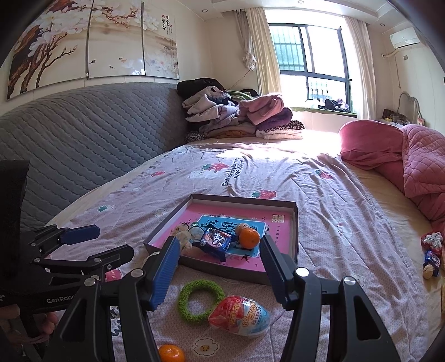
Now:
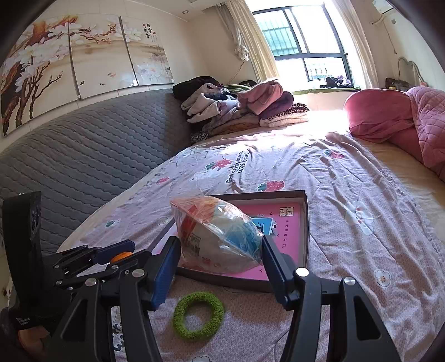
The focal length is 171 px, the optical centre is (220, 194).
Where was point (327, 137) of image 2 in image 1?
[319, 157]
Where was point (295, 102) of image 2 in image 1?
[293, 119]
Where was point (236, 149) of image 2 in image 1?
[232, 155]
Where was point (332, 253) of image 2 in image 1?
[316, 256]
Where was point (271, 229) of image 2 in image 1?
[264, 231]
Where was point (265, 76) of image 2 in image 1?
[267, 88]
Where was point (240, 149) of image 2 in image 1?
[236, 155]
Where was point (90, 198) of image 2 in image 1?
[83, 180]
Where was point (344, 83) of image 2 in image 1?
[342, 107]
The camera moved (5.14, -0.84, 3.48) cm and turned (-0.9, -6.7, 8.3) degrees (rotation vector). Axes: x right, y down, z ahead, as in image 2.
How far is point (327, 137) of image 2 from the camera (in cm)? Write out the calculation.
In image 1: (319, 157)
Lens distortion: too large to triangulate
Depth by eye ≈ 60.4 cm
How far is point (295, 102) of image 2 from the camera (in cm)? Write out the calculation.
In image 1: (293, 119)
Lens distortion: too large to triangulate
Depth by eye ≈ 105.4 cm
